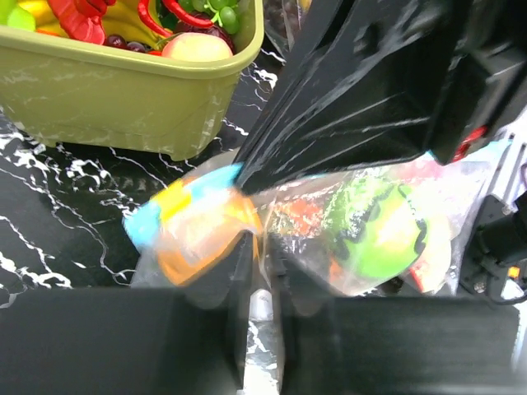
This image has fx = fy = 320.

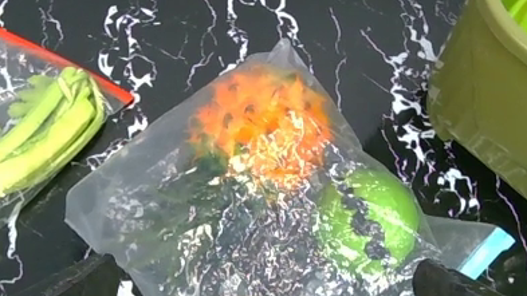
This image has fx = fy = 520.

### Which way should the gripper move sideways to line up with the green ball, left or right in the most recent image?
right

